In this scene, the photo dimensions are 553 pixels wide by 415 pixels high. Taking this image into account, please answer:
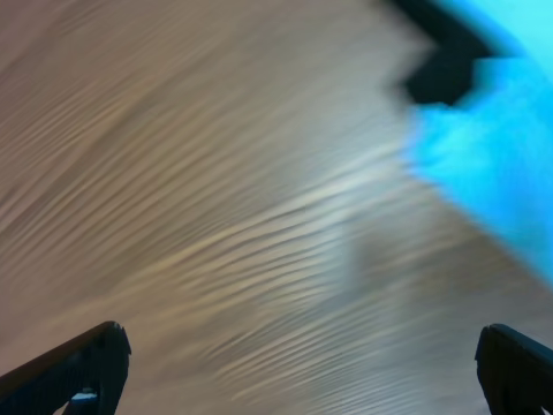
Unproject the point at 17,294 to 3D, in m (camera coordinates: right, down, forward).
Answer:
(-0.230, 0.078, 0.348)

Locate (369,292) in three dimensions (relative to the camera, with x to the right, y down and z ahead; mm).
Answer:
(59, 54, 235)

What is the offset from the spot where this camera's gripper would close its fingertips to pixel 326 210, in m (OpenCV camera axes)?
(0.027, -0.033, 0.147)

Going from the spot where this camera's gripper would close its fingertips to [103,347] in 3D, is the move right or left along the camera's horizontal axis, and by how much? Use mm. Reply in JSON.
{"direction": "left", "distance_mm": 45}

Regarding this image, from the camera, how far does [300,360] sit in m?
0.26

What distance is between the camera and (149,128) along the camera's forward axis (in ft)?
0.94

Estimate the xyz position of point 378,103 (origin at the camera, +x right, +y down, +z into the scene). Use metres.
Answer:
(0.063, -0.064, 0.226)

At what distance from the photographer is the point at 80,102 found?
0.31 metres

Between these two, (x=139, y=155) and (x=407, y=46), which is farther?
(x=139, y=155)

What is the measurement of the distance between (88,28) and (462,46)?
0.28 meters

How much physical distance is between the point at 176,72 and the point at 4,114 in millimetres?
179

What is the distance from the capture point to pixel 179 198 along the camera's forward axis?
28.2 cm

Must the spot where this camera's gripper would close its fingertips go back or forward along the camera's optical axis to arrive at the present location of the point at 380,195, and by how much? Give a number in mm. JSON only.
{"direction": "forward", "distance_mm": 134}

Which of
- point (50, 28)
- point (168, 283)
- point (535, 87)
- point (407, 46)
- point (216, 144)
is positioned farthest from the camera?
point (50, 28)

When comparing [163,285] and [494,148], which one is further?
[163,285]

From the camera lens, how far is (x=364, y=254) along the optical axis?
23.5cm

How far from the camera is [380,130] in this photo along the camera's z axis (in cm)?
22.7

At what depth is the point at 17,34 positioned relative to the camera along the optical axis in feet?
1.08

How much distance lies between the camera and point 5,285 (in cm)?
35.3

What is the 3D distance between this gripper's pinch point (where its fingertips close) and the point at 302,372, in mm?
179

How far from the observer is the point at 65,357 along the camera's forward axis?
75 millimetres

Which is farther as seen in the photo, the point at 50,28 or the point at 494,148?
the point at 50,28

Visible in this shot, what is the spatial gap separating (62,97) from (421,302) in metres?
0.32

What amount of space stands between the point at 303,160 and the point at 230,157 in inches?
2.09

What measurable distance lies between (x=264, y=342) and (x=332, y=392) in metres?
0.06

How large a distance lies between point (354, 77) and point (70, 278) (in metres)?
0.28

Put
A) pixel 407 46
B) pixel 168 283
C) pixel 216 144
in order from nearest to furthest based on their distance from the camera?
pixel 407 46, pixel 216 144, pixel 168 283
